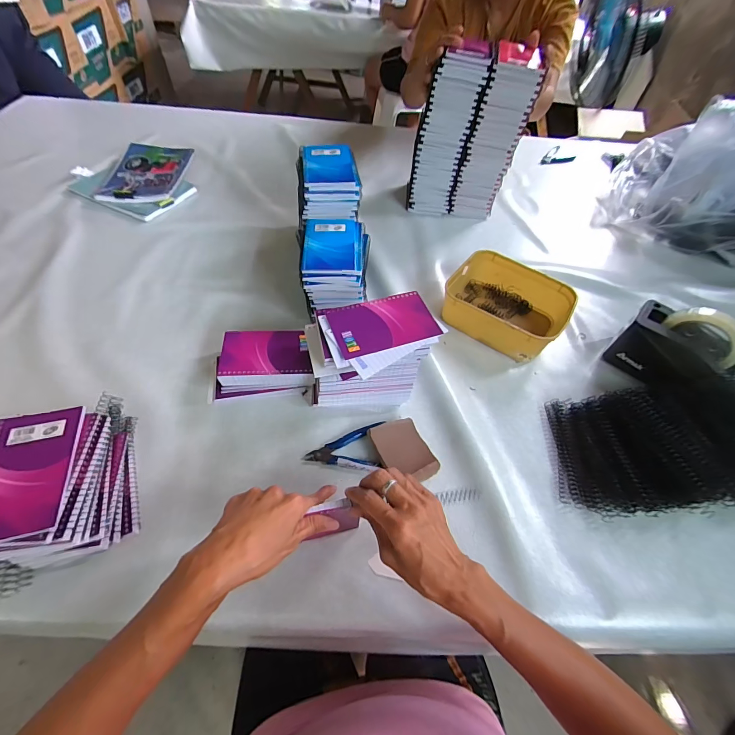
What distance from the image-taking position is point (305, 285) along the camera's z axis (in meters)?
0.551

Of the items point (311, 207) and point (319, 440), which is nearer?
point (319, 440)

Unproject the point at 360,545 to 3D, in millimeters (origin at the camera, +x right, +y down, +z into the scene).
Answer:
(-8, 206, 415)

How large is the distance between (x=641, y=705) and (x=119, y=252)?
0.954 meters

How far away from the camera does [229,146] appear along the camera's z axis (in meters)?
0.989

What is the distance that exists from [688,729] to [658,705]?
0.474 ft

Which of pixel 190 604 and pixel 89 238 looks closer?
pixel 190 604

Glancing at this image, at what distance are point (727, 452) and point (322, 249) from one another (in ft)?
2.044

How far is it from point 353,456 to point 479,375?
0.250m

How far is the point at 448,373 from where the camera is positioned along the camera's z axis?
57.3cm

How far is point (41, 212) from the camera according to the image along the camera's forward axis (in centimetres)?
74.1

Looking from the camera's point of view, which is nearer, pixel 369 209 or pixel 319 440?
pixel 319 440

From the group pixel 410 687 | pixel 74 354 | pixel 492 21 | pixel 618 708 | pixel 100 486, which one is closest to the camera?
pixel 618 708

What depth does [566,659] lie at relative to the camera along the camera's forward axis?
0.305 meters

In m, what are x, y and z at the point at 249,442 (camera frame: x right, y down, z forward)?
(-0.159, 0.101, 0.481)

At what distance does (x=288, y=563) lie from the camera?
400mm

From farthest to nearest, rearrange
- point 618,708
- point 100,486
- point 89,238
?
point 89,238
point 100,486
point 618,708

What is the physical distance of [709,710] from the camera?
1039mm

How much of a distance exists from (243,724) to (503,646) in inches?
16.17

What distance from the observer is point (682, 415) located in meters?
0.499

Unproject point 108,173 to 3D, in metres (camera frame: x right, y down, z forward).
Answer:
(-0.596, -0.448, 0.826)

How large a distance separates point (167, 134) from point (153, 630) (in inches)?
47.95

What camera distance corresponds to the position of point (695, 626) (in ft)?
1.298
